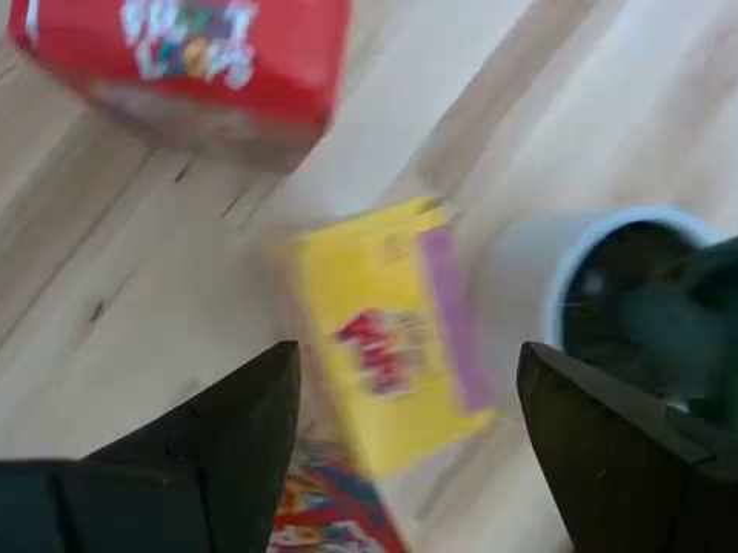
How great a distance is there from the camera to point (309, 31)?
0.382ft

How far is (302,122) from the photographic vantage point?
0.409 ft

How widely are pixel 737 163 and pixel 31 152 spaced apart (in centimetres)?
38.0

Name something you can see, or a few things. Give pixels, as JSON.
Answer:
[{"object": "standing yellow box", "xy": [391, 346]}]

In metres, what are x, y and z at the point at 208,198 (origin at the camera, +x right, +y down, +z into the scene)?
(-0.076, -0.037, 0.234)

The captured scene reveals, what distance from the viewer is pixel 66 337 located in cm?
22.6

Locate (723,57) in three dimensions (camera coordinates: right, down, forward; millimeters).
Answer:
(208, -129, 290)

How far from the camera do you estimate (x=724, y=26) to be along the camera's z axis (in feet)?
0.95

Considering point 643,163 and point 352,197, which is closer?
point 352,197

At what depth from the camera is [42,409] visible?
226mm

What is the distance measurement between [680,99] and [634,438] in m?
0.29

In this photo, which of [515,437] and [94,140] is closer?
[94,140]

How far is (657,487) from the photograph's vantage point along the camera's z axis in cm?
6.3

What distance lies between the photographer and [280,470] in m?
0.09

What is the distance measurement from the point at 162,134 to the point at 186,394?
123 mm

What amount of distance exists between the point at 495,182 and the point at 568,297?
8.5 cm

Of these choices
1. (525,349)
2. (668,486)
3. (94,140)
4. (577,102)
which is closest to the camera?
(668,486)

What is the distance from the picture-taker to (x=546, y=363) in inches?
3.64
